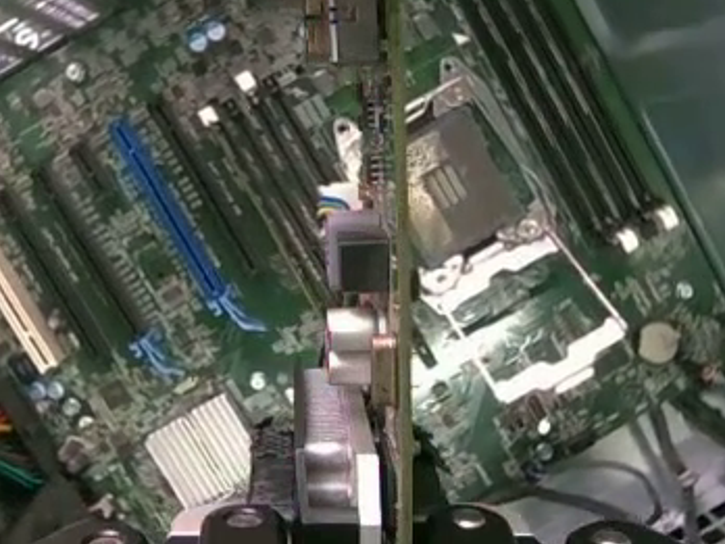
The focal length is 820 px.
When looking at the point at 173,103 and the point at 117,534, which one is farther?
the point at 173,103

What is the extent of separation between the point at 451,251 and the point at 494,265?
0.068 feet

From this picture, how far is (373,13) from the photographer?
0.393 ft

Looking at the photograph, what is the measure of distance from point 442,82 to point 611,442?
7.57 inches

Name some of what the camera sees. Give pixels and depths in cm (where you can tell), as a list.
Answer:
- gpu (357,219)
- motherboard (263,238): 37.4 cm

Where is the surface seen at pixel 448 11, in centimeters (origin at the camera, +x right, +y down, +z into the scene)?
(3.9, -11.8, 36.6)

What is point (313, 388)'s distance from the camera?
5.71 inches

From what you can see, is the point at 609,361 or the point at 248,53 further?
the point at 609,361

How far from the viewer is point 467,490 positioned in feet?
1.320

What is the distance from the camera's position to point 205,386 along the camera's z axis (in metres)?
0.383

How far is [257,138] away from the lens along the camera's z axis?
36.6 centimetres

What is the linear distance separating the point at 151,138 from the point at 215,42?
5.2cm

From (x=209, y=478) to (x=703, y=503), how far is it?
0.803 feet

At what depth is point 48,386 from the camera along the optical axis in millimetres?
373

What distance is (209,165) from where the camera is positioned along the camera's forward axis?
1.205ft

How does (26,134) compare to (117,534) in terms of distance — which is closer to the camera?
(117,534)

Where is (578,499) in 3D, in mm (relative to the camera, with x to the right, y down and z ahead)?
(94, 99, 375)

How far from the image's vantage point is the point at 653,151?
384 millimetres
